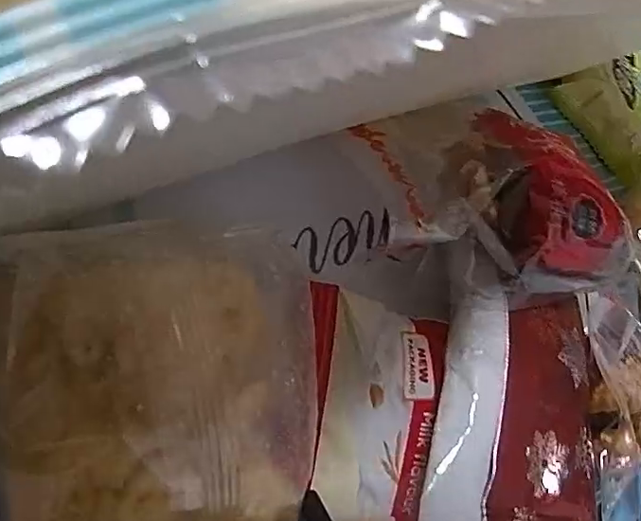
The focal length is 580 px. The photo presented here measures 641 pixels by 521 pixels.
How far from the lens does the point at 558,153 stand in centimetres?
13.0

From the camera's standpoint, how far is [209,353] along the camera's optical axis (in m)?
0.09

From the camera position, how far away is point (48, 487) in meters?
0.07

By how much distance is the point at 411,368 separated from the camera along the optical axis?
0.419 ft

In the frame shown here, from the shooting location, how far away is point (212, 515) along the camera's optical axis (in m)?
0.09

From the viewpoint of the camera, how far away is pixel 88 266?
0.08 meters

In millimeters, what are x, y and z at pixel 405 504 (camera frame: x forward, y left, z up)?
(120, -21, -51)

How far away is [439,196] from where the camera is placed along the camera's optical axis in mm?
129

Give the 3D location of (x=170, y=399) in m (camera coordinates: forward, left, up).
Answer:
(0.084, 0.022, -0.021)

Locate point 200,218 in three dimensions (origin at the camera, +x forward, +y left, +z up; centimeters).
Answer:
(12.2, 2.5, 0.9)

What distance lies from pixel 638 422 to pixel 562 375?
0.108 ft

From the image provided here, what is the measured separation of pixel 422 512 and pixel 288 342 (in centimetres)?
4.5

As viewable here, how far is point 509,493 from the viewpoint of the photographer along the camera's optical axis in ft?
0.37

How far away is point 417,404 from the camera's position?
124 millimetres

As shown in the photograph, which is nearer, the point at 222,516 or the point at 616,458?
the point at 222,516

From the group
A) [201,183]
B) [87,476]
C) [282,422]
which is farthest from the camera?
[201,183]

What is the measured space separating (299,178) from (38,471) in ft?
0.28

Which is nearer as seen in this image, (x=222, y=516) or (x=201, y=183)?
(x=222, y=516)

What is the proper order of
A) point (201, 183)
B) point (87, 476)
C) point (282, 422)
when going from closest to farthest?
point (87, 476) → point (282, 422) → point (201, 183)

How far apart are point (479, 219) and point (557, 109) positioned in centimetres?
8.1

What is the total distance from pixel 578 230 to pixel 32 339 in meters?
0.12

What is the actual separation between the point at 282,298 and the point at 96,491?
0.05m

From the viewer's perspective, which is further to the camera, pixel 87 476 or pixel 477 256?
pixel 477 256
